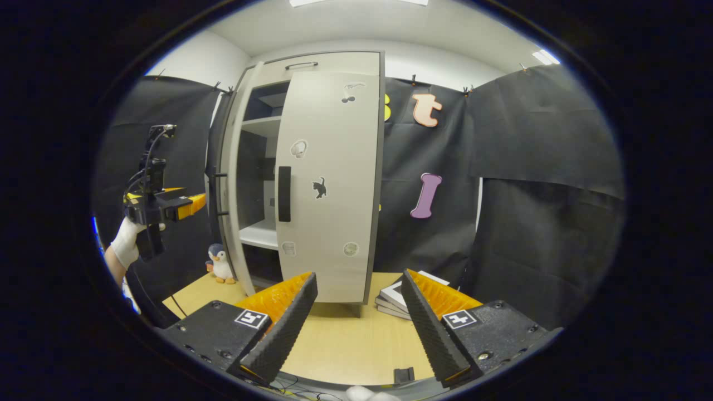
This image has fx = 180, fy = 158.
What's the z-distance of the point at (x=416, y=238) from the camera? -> The depth is 103.4 centimetres.
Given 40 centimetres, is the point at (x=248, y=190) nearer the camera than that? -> no
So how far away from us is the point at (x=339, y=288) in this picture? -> Close to 50.8 centimetres.
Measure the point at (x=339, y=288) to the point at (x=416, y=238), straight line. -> That's roughly 67.6 centimetres.
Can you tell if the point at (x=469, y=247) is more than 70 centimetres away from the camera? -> yes
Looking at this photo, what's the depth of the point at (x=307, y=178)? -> Close to 44.0 centimetres.
